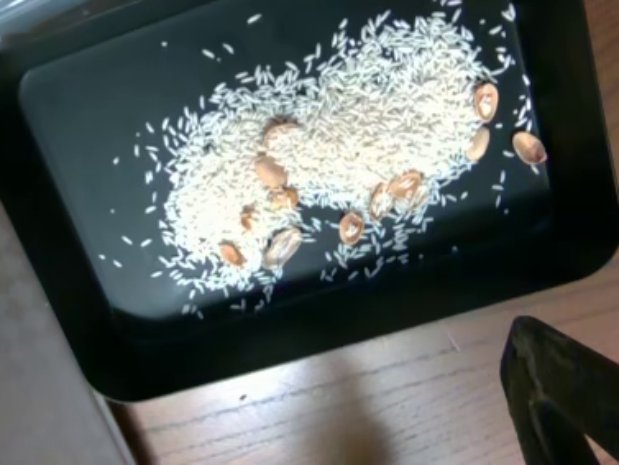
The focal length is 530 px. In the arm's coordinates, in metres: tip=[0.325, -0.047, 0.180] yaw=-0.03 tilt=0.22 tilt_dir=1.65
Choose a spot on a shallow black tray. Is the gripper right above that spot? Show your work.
Shallow black tray: at (61, 97)
Going straight down, the gripper lands at: (244, 157)
Gap right in the picture: about -0.095 m
Gap up in the picture: about 0.031 m
Picture right, in the arm's axes = (cos(yaw), sin(yaw)) = (cos(-0.03), sin(-0.03)) = (1.000, -0.030)
Picture up, in the arm's axes = (-sin(yaw), cos(yaw)) = (0.030, 1.000)
Move = gap right * picture right + gap up * picture up = -0.095 * (1.000, -0.030) + 0.031 * (0.030, 1.000) = (-0.094, 0.034) m
Goal = tip + move = (0.325, -0.047) + (-0.094, 0.034) = (0.231, -0.013) m
Length of the move = sqrt((-0.094)^2 + 0.034^2) = 0.100 m
Lined up (within 0.02 m)? 0.100 >= 0.02, so no
